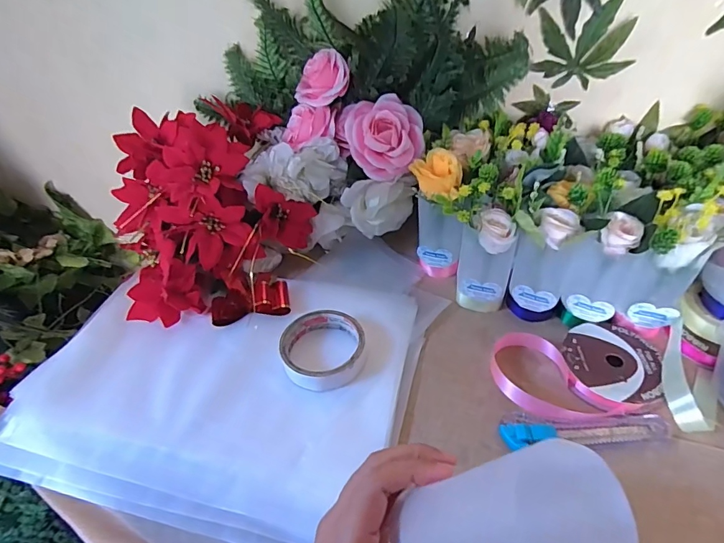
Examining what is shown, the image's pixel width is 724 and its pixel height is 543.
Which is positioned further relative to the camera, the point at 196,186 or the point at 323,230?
the point at 323,230

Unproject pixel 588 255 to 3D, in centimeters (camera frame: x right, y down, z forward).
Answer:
(23.0, -1.6, 44.2)

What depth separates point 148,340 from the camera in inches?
19.20

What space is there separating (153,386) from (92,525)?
0.786 ft

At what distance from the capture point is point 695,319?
44.5cm

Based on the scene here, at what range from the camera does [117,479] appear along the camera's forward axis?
0.38m

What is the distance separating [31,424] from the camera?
0.41 m

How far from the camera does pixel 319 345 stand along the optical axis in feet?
1.57

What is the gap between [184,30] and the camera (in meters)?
1.05

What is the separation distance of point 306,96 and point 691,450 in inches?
21.73

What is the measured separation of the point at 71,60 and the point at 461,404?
102.6 centimetres

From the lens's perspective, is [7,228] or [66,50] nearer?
[66,50]

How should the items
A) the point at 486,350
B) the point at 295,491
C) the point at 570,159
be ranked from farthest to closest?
the point at 570,159 → the point at 486,350 → the point at 295,491

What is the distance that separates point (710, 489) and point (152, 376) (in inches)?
20.13

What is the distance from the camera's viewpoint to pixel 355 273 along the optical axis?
55.5 cm

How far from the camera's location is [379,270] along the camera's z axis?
0.56m

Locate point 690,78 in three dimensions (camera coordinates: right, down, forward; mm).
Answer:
(364, -214, 482)

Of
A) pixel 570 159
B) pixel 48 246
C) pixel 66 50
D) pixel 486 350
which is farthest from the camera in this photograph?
pixel 48 246

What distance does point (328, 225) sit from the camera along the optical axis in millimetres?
557

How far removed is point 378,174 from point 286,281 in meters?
0.17

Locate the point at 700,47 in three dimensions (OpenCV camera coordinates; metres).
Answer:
(0.360, -0.238, 0.462)

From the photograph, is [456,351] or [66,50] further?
[66,50]

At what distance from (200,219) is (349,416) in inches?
11.21
